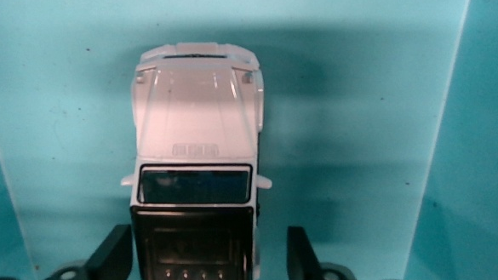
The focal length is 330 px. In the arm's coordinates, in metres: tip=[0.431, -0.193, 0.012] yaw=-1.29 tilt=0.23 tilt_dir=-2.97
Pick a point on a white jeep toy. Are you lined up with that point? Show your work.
White jeep toy: pixel (195, 169)
Going straight down, the gripper lands at: (211, 240)
Gap right in the picture ~ -0.002 m
Gap up in the picture ~ 0.055 m
Picture right, in the arm's axes = (cos(yaw), sin(yaw)) = (cos(-1.29), sin(-1.29)) = (0.277, -0.961)
Picture up, in the arm's axes = (-sin(yaw), cos(yaw)) = (0.961, 0.277)
Move = gap right * picture right + gap up * picture up = -0.002 * (0.277, -0.961) + 0.055 * (0.961, 0.277) = (0.052, 0.017) m
New position = tip + move = (0.431, -0.193) + (0.052, 0.017) = (0.483, -0.176) m
Distance to move = sqrt(0.052**2 + 0.017**2) = 0.055 m
Lined up (within 0.02 m)? 0.055 >= 0.02, so no
